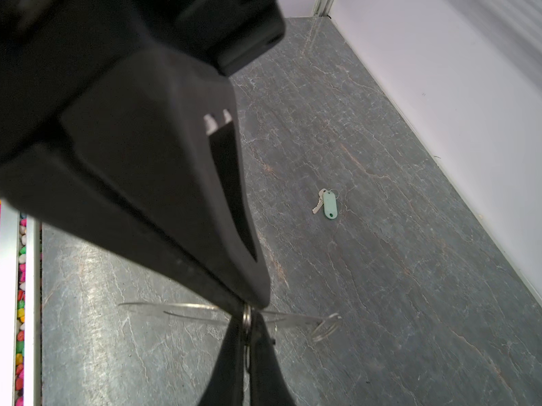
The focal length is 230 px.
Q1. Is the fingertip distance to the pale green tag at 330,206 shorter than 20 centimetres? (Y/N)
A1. N

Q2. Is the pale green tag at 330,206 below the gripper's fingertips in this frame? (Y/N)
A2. N

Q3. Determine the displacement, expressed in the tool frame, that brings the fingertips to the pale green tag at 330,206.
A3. right: 14.6 centimetres; down: 9.8 centimetres; forward: 28.4 centimetres

